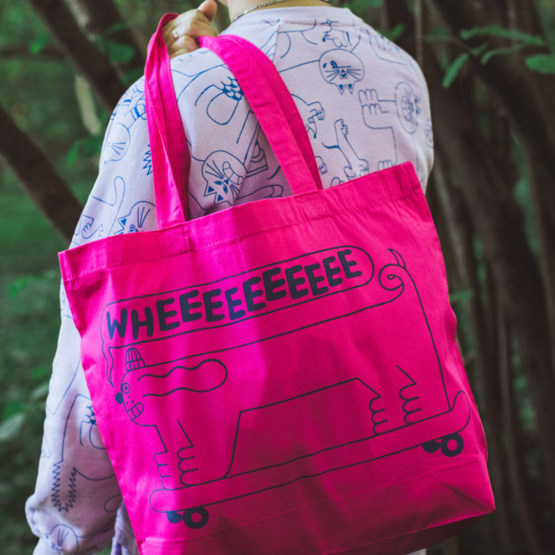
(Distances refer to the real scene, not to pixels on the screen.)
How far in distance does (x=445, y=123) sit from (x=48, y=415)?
1375 millimetres

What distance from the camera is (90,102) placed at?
10.9 ft

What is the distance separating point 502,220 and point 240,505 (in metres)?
1.42

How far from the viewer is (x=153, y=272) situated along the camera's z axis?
2.71 ft

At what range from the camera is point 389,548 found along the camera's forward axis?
0.92 metres

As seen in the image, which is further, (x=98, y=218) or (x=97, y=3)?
(x=97, y=3)

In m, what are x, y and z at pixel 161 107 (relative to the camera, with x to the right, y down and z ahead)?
(-0.16, -0.23, 0.85)

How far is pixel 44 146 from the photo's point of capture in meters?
19.3

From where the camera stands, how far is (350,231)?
0.87 meters

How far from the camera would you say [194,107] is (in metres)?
0.86

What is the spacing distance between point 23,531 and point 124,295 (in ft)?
9.68

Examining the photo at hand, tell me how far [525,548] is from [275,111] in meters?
2.20

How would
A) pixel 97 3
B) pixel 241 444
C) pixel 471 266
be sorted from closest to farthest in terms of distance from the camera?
pixel 241 444
pixel 97 3
pixel 471 266

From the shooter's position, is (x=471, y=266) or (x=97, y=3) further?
(x=471, y=266)

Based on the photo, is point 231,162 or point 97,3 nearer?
point 231,162

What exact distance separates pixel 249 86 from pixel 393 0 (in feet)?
4.09

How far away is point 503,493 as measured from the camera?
2.31m

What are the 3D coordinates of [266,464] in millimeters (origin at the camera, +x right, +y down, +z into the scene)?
(-15, 234, 823)

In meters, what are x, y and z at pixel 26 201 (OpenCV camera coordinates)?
(-6.59, -2.00, 16.62)

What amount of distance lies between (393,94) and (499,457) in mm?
1687

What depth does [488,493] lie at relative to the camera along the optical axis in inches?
36.2

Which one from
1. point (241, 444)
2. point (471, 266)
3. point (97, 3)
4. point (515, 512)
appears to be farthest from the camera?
point (515, 512)

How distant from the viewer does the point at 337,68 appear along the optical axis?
96cm
